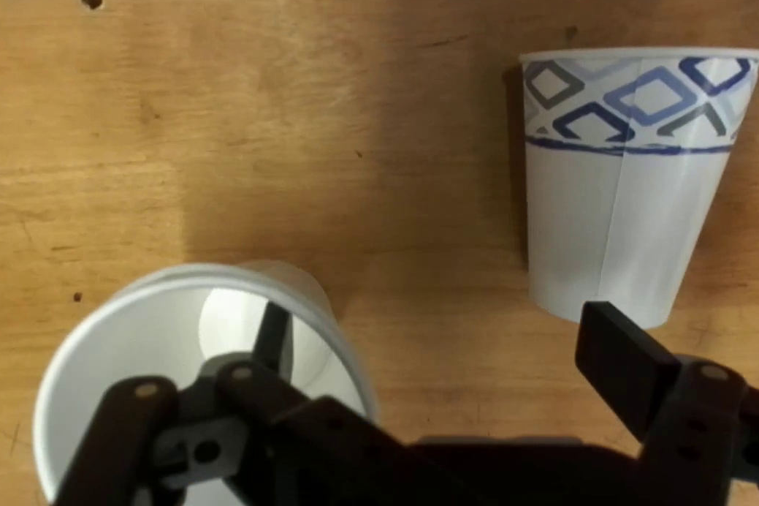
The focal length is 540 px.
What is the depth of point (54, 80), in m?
0.237
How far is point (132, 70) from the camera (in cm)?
23.4
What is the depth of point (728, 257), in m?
0.237
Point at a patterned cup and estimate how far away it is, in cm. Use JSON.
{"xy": [598, 221], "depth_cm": 18.3}
